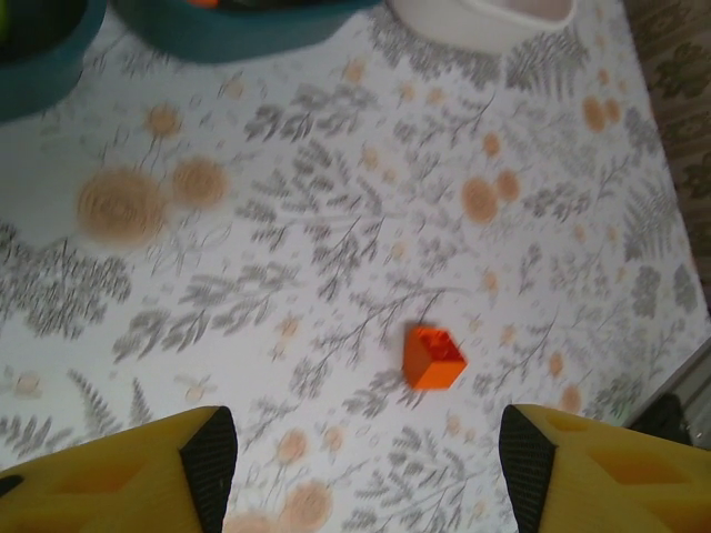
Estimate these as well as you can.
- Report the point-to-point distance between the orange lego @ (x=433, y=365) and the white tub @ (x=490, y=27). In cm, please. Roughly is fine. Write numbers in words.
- Twenty-five centimetres.
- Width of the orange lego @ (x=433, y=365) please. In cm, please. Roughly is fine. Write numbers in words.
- Four centimetres.
